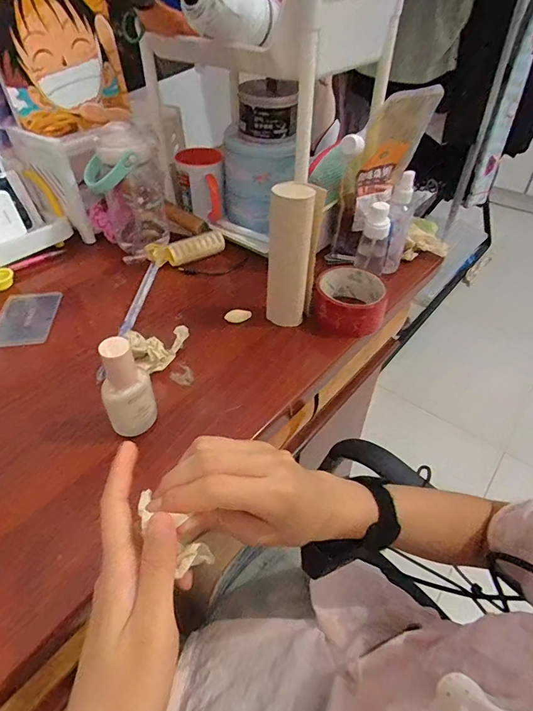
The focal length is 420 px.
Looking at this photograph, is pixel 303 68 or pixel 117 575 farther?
pixel 303 68

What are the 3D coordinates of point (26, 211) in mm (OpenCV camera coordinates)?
(-377, -226, 655)

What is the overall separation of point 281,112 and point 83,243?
1.177ft

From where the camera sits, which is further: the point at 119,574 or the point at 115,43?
the point at 115,43

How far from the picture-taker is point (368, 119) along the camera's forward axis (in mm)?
627

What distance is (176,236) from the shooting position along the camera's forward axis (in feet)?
2.25

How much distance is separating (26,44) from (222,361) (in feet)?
1.79

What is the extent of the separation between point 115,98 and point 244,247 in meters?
0.36

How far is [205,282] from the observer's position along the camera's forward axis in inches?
22.83

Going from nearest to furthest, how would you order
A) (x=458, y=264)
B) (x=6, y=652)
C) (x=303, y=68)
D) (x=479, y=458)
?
(x=6, y=652), (x=303, y=68), (x=479, y=458), (x=458, y=264)

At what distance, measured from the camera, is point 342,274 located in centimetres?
55.1

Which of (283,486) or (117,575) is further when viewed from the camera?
(283,486)

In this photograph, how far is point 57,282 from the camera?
0.60m

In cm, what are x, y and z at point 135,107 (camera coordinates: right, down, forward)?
(-23.4, -44.2, 74.7)

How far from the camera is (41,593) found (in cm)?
31.2

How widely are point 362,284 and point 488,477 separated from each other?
982 millimetres

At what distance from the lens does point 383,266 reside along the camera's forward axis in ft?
1.97

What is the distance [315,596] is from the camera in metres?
0.45

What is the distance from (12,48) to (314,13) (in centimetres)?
44.9

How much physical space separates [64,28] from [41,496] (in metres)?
0.68

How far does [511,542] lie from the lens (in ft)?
1.13

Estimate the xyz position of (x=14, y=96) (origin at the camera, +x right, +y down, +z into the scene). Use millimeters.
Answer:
(-369, -378, 610)

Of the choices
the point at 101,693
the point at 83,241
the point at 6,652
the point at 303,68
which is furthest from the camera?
the point at 83,241
